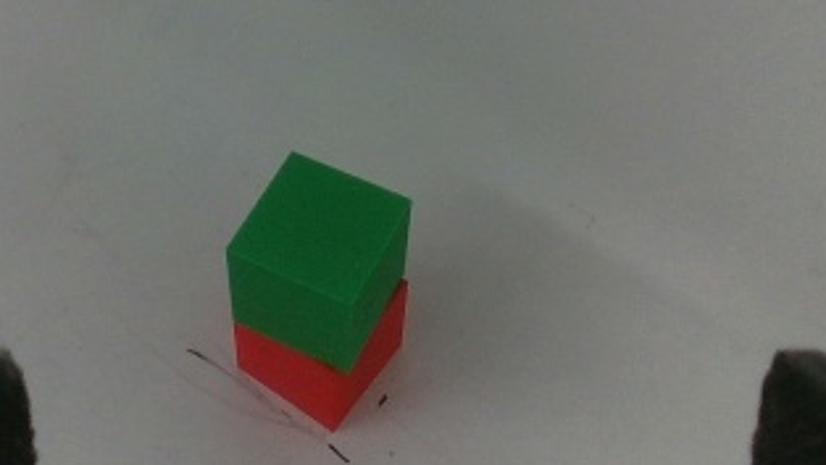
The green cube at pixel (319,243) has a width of 0.060 m.
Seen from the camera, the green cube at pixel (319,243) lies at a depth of 0.416 m.
